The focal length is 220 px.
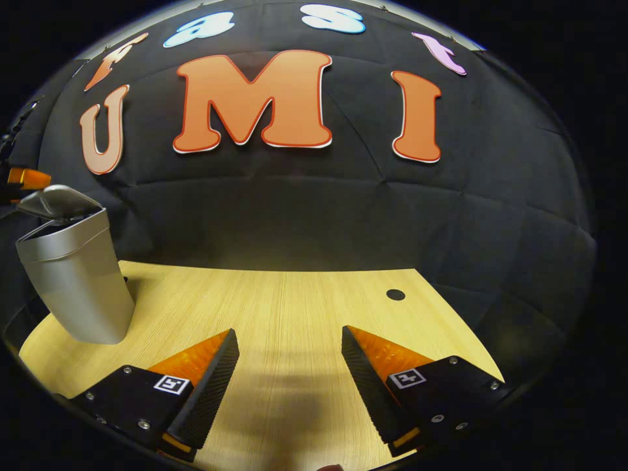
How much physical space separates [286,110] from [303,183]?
0.609ft

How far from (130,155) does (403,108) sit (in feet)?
2.26

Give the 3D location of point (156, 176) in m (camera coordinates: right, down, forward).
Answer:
(-0.376, -0.169, 0.381)

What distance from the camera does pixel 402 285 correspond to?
520mm

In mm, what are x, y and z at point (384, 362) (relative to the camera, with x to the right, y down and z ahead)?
(42, 77, 90)

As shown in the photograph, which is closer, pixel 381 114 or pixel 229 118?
pixel 229 118

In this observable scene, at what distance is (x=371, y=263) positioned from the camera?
57.5 centimetres

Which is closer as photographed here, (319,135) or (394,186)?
(319,135)

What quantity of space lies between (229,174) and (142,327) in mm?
431

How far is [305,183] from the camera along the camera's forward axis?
0.44 meters

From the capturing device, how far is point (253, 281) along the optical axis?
517 mm

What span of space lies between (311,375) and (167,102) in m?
0.70

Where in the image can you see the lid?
[52,201]

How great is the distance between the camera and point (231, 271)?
1.802 ft

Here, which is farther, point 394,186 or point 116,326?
point 394,186

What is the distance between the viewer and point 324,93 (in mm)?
348

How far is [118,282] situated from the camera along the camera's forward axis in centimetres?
27.4

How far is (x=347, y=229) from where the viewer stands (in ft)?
1.68
